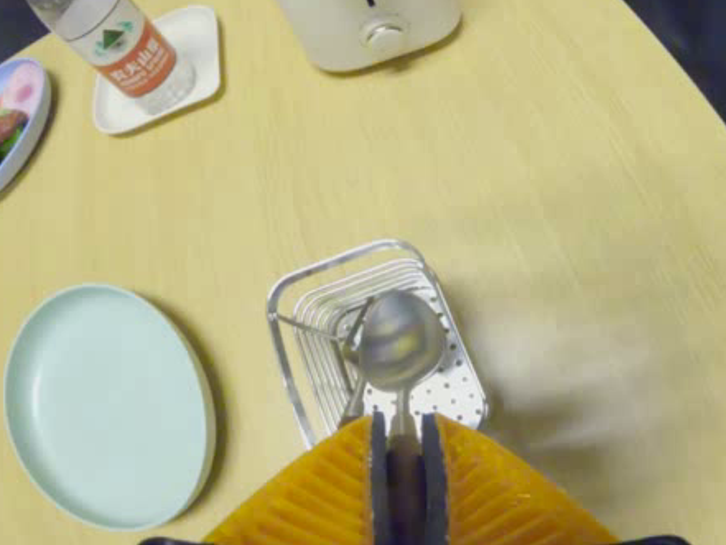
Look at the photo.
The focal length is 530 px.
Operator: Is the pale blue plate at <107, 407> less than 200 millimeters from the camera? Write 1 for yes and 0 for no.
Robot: 0
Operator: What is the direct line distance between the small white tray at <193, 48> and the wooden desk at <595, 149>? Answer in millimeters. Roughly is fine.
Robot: 364 millimeters
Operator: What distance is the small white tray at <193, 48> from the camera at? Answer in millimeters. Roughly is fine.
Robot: 432 millimeters
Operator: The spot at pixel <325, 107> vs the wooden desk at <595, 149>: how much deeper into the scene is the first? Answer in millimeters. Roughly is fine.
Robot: 70 millimeters
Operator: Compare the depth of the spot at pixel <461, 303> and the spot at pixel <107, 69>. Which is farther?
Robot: the spot at pixel <107, 69>
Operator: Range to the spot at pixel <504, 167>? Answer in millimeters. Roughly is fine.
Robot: 319 millimeters
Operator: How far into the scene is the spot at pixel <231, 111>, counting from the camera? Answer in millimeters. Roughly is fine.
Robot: 399 millimeters
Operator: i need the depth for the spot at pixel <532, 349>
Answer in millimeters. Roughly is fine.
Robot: 282 millimeters
